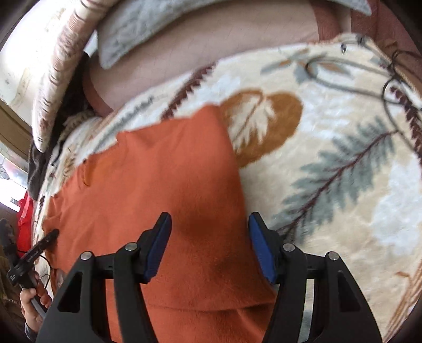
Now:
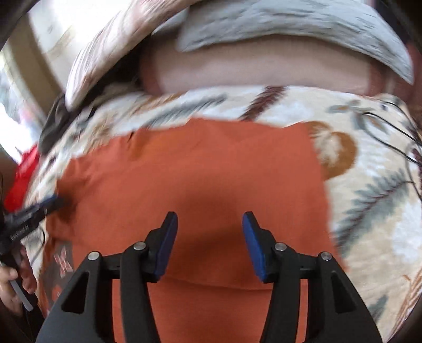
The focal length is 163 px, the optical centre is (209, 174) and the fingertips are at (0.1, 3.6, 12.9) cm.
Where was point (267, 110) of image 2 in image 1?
[190, 97]
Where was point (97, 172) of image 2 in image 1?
[67, 205]
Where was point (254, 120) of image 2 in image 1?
[175, 114]
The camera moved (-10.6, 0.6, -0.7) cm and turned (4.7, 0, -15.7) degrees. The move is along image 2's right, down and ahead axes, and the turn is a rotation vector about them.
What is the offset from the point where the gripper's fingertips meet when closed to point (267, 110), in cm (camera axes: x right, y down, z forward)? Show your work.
Same point in image 1: (190, 97)
Lens distortion: too large to triangulate
Depth ≈ 26.5 cm
Right of the camera ≈ 10.5 cm
Down from the camera ≈ -11.5 cm
Offset = (right, down, depth) − fingertips = (10.5, -11.5, 26.5) − (0.1, 3.6, 12.9) = (10.4, -15.1, 13.6) cm
Between the fingers? no
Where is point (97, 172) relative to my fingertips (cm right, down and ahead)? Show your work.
Same point in image 1: (67, 205)
Lens distortion: too large to triangulate
Depth ≈ 24.5 cm
Right of the camera ≈ -20.3 cm
Down from the camera ≈ -0.3 cm
Offset = (right, down, depth) − fingertips = (-20.3, -0.3, 24.5) − (0.1, 3.6, 12.9) = (-20.4, -3.9, 11.6) cm
Between the fingers? no
